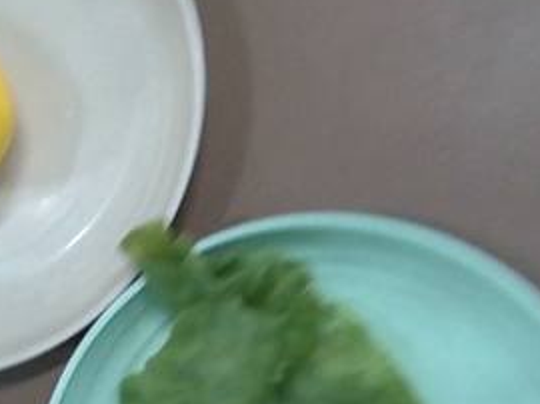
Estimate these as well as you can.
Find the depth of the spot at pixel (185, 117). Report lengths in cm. 26.8 centimetres
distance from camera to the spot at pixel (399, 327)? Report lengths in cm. 25.2 centimetres
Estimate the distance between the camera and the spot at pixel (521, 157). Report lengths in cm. 26.1 centimetres
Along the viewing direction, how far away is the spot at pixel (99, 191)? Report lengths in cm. 28.0 centimetres
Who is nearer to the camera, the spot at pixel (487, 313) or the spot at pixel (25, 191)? The spot at pixel (487, 313)
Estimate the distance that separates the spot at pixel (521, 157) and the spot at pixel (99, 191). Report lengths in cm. 14.8 centimetres
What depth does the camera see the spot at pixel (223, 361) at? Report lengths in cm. 25.0 centimetres
